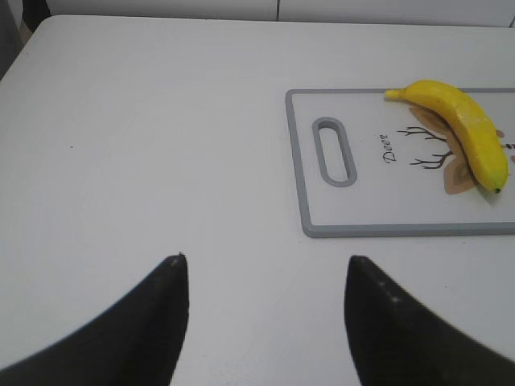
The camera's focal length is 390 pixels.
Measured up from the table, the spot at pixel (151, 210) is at zero centimetres.
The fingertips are twenty-three centimetres off the table.
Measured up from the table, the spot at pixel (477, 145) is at three centimetres.
